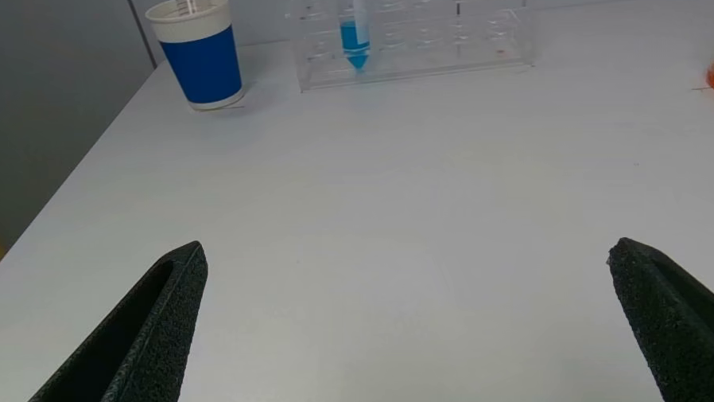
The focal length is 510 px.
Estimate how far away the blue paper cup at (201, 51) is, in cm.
48.0
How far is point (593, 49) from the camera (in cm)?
51.8
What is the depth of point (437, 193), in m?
0.36
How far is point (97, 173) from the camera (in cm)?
44.8
